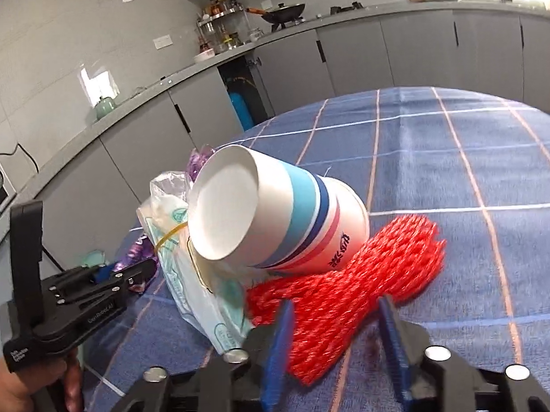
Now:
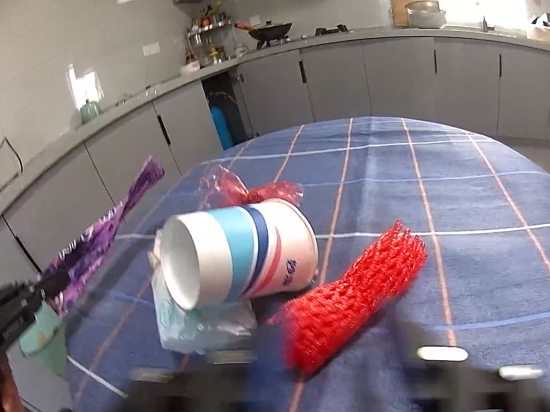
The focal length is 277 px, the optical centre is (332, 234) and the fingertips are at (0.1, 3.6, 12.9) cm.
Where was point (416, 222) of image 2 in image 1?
[462, 196]
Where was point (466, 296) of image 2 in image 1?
[527, 282]
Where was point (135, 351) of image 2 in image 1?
[149, 353]
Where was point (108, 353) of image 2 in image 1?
[121, 356]
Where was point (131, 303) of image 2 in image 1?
[147, 302]
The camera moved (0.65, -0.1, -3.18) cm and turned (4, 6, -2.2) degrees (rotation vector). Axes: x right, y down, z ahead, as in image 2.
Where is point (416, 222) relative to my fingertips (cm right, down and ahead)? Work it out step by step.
Match in image 1: (462, 196)
Lens distortion: too large to triangulate
Depth by eye ≈ 24.3 cm
Right of the camera ≈ 7.6 cm
Down from the camera ≈ -1.1 cm
From the fingertips = (right, down, depth) - fingertips = (7.6, -1.1, 24.3) - (0.1, 3.6, 12.9) = (7.5, -4.7, 11.4) cm
Would the fingertips close on that exact spot? no
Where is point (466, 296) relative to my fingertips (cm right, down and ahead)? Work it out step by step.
Match in image 1: (527, 282)
Lens distortion: too large to triangulate
Depth by eye ≈ 17.2 cm
Right of the camera ≈ 9.3 cm
Down from the camera ≈ 4.3 cm
From the fingertips = (right, down, depth) - fingertips = (9.3, 4.3, 17.2) - (0.1, 3.6, 12.9) = (9.2, 0.7, 4.3) cm
Would the fingertips close on that exact spot? no
